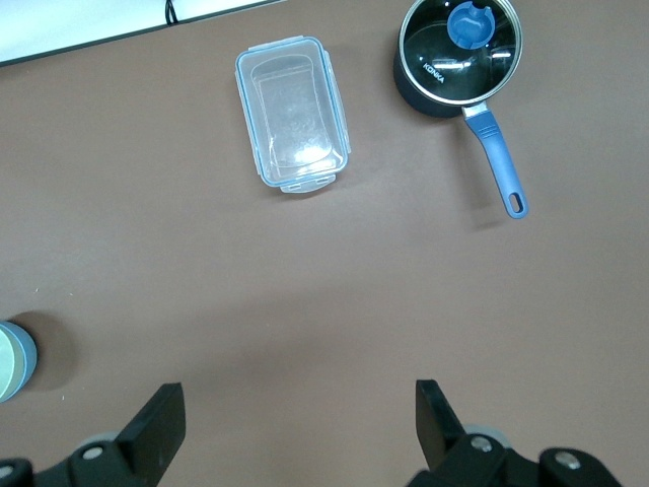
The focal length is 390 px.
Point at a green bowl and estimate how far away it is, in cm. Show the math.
Position in the image: (7, 363)
Opposite edges: (18, 326), (18, 391)
Size in pixels = 391 − 326 = 65 px
Actual size ≈ 10.0 cm
Distance from the camera = focal length × actual size ÷ size in pixels = 390 × 10.0 ÷ 65 = 60.0 cm
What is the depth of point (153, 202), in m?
0.646
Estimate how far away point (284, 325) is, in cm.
64.5
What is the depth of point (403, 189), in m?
0.633
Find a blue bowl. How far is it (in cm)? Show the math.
Position in the image: (31, 359)
Opposite edges: (18, 326), (18, 391)
Size in pixels = 391 − 326 = 65 px
Actual size ≈ 10.0 cm
Distance from the camera = focal length × actual size ÷ size in pixels = 390 × 10.0 ÷ 65 = 60.0 cm
